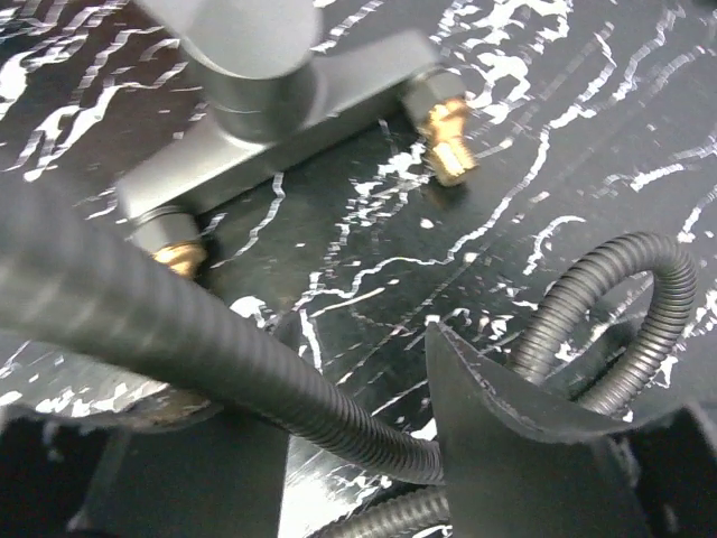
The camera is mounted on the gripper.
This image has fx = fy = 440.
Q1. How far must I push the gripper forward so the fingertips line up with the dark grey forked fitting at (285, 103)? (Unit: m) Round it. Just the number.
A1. 0.08

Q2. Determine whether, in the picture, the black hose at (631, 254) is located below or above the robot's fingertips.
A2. above

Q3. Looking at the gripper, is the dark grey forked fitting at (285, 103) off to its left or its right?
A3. left

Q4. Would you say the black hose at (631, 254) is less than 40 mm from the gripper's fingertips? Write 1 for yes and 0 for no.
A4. 0

